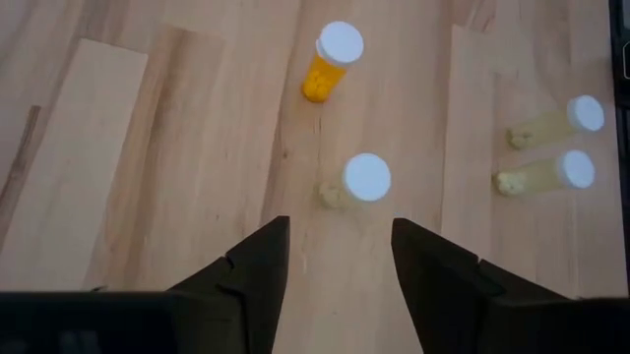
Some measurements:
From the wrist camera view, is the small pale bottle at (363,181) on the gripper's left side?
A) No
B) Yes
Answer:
A
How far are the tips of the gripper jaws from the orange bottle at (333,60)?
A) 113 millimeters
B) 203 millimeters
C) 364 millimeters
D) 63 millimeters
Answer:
A
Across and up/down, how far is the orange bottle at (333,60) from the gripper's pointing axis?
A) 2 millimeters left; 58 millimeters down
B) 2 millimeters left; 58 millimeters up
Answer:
B
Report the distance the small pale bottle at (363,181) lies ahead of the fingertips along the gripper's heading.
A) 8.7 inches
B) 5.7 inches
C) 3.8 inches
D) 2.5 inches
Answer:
D
